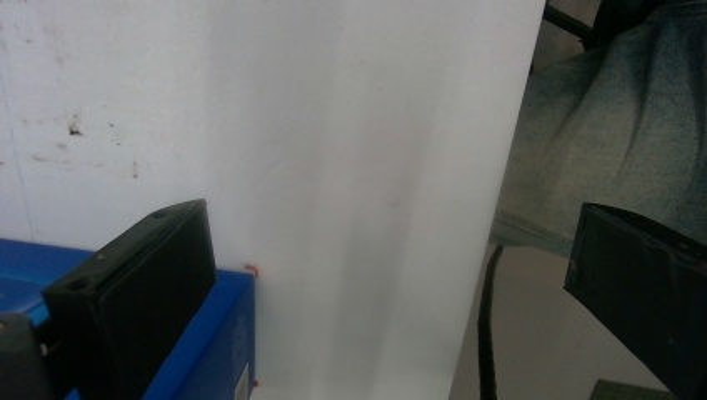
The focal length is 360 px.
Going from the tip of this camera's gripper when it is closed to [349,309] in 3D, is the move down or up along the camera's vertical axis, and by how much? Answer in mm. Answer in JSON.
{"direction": "down", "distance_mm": 64}

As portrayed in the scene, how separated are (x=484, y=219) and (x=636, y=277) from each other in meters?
0.141

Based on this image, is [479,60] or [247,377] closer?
[479,60]

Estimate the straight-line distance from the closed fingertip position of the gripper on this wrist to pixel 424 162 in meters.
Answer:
0.102

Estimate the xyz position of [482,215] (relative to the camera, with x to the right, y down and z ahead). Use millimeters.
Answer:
(76, 9, 213)

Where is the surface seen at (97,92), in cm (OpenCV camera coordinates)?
(-14.8, -6.2, 20.7)

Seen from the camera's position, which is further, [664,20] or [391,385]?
[664,20]

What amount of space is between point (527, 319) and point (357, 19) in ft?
3.282

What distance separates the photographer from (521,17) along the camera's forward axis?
0.596ft

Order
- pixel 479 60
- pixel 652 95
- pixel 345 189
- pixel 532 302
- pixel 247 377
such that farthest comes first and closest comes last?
pixel 532 302
pixel 652 95
pixel 247 377
pixel 345 189
pixel 479 60

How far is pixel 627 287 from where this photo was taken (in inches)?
2.96

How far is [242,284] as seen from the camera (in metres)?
0.223

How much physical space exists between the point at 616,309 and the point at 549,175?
239 millimetres

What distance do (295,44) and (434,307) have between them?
6.99 inches

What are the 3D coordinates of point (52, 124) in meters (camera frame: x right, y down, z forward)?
(-0.180, -0.046, 0.214)

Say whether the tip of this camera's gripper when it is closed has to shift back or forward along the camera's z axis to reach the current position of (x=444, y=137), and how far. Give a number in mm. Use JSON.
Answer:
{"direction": "forward", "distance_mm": 88}

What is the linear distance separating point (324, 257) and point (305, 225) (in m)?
0.023

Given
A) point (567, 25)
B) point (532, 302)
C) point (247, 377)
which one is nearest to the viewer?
point (247, 377)

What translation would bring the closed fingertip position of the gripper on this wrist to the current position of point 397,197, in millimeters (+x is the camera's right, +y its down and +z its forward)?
(16, -9, 99)

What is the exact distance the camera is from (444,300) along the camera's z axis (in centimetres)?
23.0

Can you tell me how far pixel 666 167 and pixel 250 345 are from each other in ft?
1.099

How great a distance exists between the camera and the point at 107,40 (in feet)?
0.649

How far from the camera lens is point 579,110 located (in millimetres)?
296

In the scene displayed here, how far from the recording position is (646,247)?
0.070 meters

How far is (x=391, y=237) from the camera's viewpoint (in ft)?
0.723

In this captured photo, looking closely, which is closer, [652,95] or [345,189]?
[345,189]

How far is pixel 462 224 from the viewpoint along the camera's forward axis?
0.705 feet
